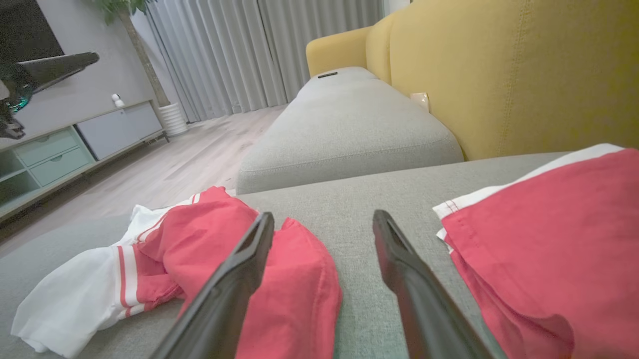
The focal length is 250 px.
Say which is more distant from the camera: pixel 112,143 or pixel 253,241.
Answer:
Pixel 112,143
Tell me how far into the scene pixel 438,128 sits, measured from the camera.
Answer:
About 0.575 m
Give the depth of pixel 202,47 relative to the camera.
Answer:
About 3.291 m
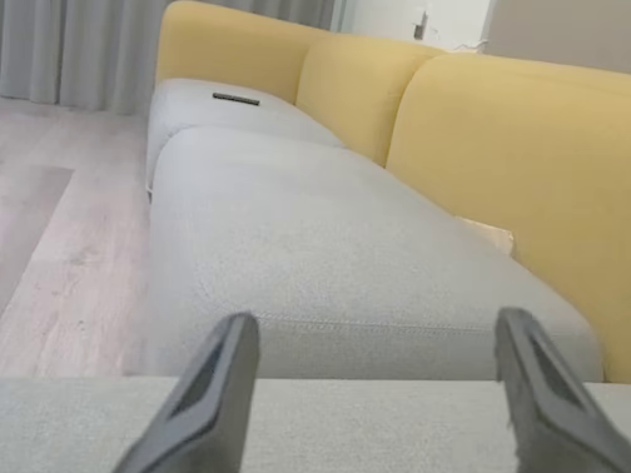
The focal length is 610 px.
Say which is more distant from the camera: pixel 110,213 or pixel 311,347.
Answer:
Pixel 110,213
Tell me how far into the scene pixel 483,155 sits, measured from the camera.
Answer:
About 1.239 m
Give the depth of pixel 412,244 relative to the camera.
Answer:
About 0.882 m
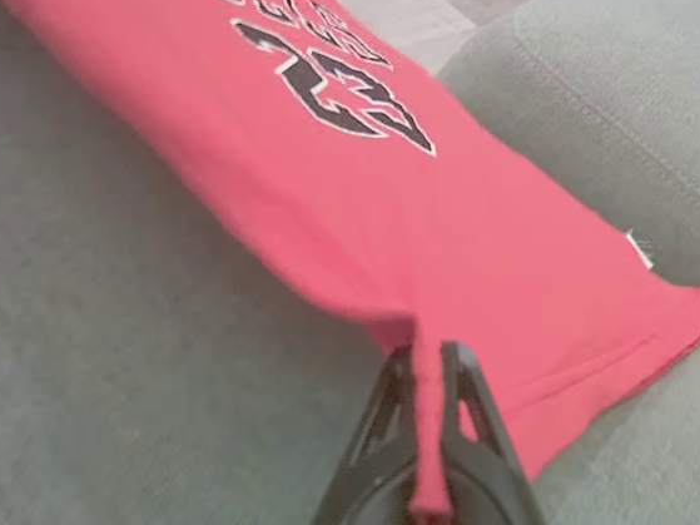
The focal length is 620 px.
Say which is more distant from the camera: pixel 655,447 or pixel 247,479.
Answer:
Pixel 655,447
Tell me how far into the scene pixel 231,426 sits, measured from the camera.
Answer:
About 0.178 m
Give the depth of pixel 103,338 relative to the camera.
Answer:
About 0.186 m
